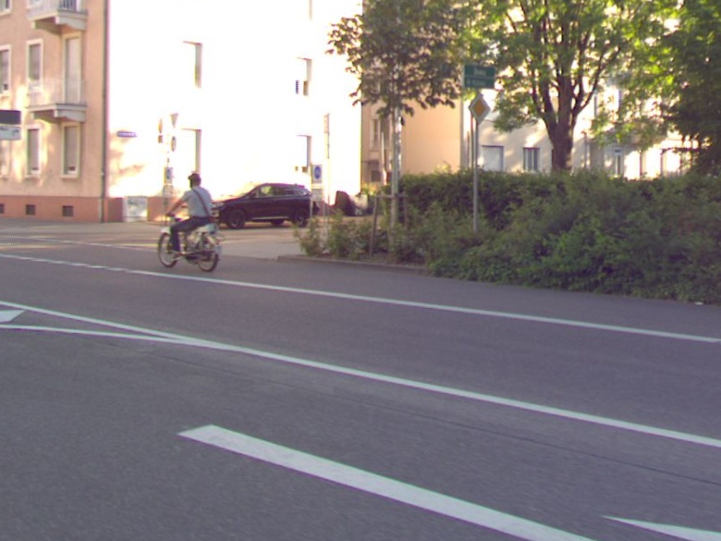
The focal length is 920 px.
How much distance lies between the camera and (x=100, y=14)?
35.9 metres

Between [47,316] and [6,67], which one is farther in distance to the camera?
[6,67]

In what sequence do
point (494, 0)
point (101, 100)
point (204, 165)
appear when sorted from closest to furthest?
point (494, 0) < point (101, 100) < point (204, 165)

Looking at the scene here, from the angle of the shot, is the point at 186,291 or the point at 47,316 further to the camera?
the point at 186,291

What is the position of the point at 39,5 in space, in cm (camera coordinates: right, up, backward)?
(-1204, 993, -3701)

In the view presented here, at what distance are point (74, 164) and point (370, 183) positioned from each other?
18.1 metres

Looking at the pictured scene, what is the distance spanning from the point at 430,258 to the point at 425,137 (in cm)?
3295

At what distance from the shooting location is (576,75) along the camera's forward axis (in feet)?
80.4

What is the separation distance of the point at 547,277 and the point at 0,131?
34182mm

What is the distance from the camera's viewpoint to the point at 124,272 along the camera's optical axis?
17020mm

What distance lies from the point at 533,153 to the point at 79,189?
2400cm

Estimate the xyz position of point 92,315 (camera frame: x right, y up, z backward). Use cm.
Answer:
(-286, -44, -1097)

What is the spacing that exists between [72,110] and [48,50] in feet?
13.1

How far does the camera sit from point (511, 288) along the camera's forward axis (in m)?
14.1

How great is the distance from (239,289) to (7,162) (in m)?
31.1

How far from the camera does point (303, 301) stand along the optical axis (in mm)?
12319

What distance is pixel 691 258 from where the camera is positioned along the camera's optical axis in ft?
42.8

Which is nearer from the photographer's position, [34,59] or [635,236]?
[635,236]

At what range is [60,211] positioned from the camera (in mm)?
38402

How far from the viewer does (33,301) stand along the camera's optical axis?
40.4ft

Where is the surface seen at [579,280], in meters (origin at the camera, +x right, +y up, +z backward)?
(3.23, -0.16, -13.38)

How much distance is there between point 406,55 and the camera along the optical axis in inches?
667

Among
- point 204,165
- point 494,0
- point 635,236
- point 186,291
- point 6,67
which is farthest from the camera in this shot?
point 6,67
